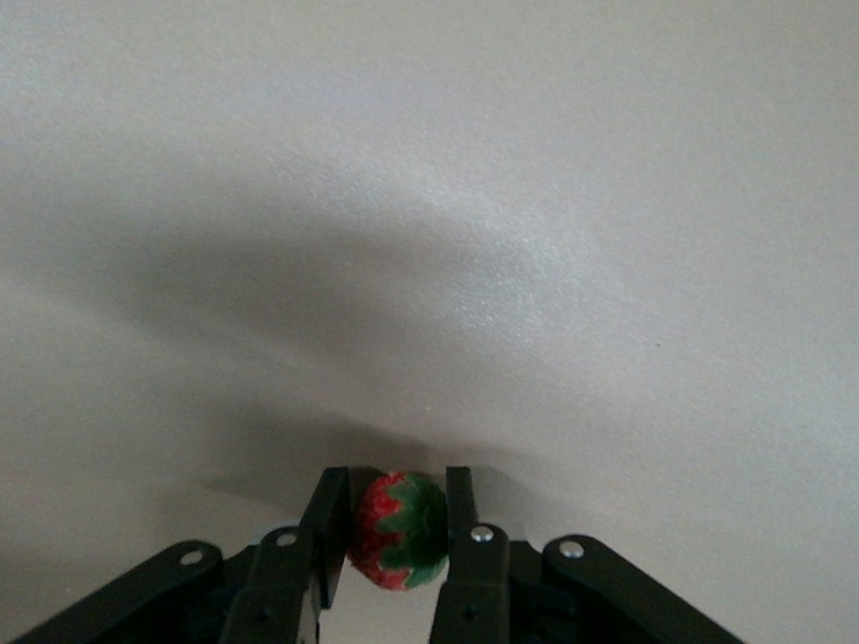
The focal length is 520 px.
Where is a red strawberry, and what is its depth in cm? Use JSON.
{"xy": [397, 549], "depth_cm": 13.4}
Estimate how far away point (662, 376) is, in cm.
16.2
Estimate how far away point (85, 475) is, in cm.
15.2
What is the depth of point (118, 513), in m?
0.154
